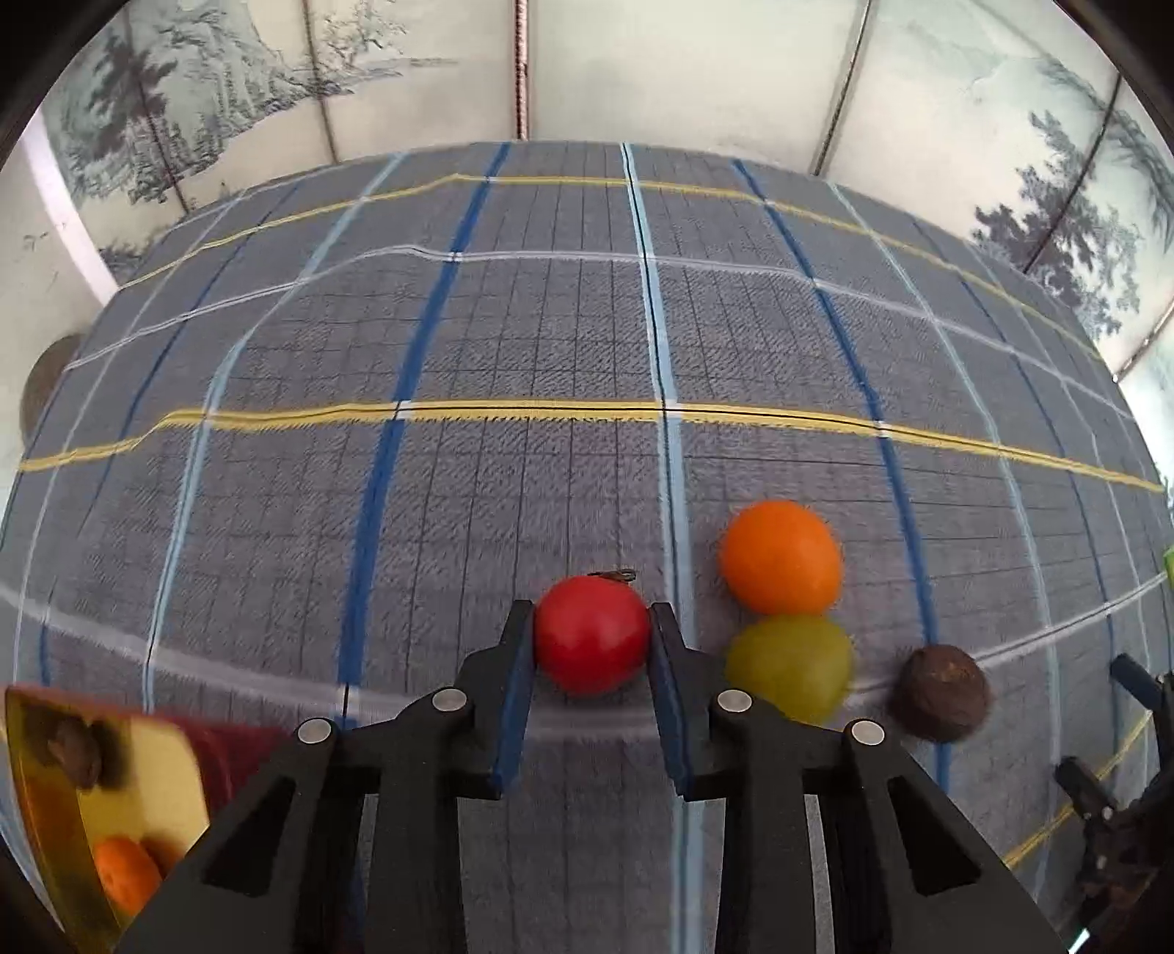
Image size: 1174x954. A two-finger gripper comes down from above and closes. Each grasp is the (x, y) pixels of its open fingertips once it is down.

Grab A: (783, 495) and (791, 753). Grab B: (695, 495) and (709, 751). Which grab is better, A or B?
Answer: A

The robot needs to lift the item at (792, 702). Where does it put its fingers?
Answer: [[687, 613], [846, 616]]

